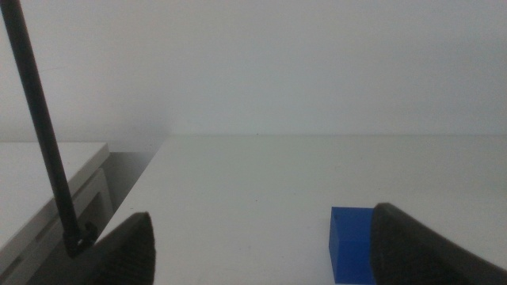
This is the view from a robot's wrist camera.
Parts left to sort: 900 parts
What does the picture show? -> A blue block sits on a pale surface near the dark gripper fingers, with a plain light wall behind.
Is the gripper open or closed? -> It is open.
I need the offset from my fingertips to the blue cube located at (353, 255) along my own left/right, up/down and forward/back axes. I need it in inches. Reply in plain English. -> About 3 inches to the right, 5 inches down and 6 inches forward.
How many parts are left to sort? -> 900 parts
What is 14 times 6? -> 14 times 6 is 84.
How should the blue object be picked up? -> Line the gripper fingers up on opposite sides of it, then close them gently until it is held firmly.
